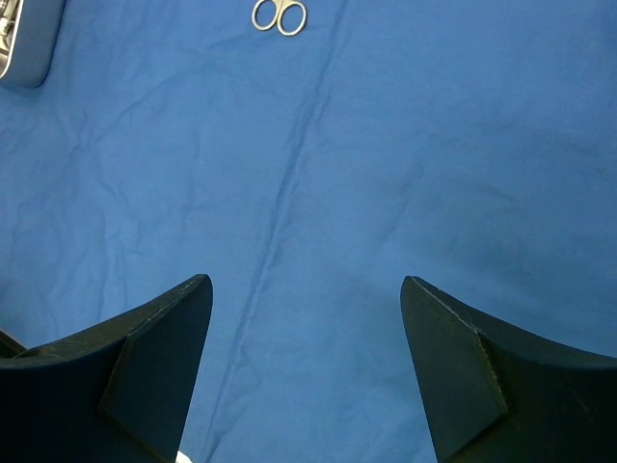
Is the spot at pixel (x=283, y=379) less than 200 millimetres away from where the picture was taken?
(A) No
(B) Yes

A

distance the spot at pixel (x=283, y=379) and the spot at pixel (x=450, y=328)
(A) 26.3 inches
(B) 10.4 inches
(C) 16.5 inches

B

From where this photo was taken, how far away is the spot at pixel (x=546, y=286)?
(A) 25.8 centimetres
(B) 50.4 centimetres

A

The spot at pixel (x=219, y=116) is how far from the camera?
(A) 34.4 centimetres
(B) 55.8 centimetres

A

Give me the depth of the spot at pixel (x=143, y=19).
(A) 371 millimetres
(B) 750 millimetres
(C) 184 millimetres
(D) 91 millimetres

A

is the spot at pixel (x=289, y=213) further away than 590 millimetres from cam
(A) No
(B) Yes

A

